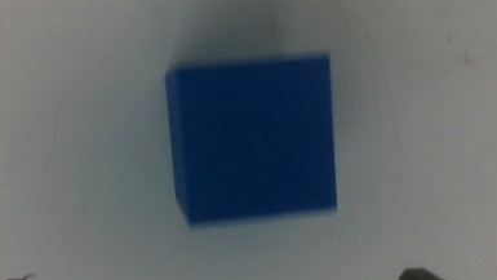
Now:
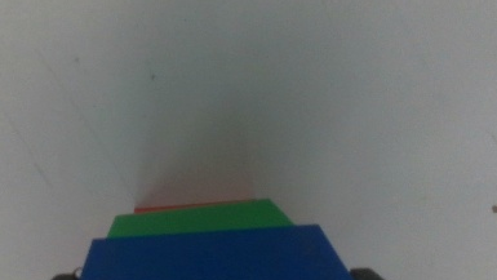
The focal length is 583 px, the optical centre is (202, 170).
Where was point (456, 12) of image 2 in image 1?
out of view
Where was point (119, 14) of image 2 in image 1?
out of view
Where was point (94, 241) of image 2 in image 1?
moved
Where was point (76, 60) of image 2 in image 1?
out of view
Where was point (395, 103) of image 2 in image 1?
out of view
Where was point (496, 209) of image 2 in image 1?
out of view
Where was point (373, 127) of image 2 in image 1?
out of view
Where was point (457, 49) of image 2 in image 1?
out of view
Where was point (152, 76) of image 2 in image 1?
out of view
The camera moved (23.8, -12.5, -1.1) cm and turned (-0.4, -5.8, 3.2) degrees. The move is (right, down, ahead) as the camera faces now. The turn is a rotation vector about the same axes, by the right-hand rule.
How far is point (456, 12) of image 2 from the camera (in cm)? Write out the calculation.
Match in image 1: out of view, so can't triangulate
Depth ≈ 22.9 cm
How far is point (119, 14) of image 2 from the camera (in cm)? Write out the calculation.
Match in image 1: out of view, so can't triangulate
Depth ≈ 22.6 cm
